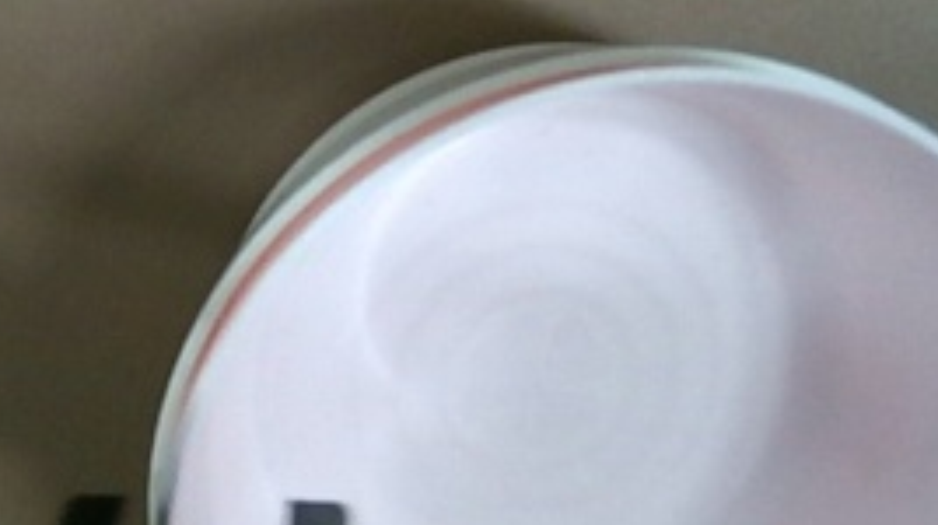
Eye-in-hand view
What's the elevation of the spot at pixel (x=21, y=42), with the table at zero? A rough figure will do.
~0mm

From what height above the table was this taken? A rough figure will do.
~187mm

